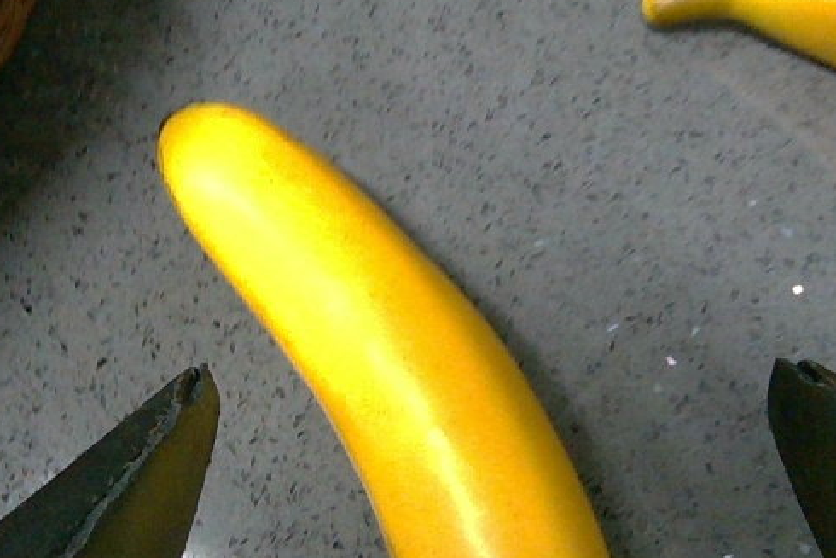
Query: How far left/right, up/down and in/out from the fingertips is the banana @ (476, 494)?
Result: Right by 0.2 cm, down by 2.6 cm, forward by 0.1 cm.
